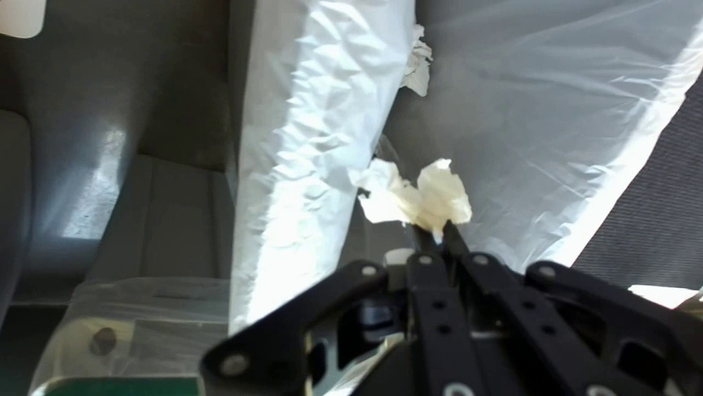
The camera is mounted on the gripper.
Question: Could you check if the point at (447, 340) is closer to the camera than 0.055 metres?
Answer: No

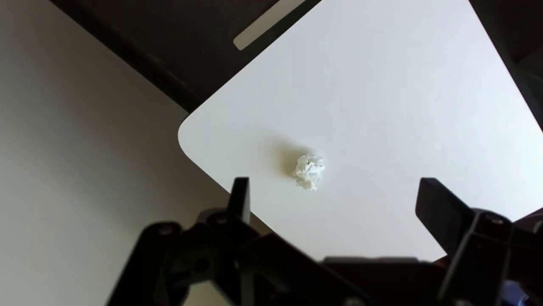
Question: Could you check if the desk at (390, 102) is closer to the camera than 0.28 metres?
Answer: No

